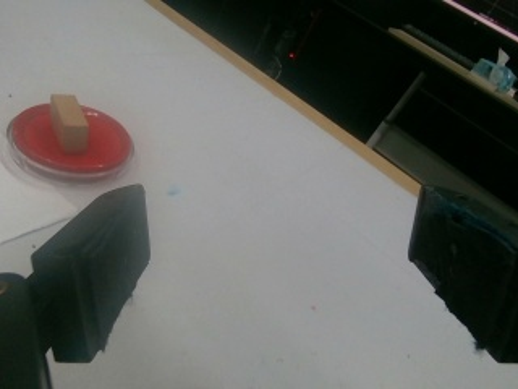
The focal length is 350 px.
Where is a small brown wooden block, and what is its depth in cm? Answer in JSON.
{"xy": [70, 123], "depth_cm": 21.7}
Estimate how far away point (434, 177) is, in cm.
160.5
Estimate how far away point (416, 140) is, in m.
1.608
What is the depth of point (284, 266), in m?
0.254
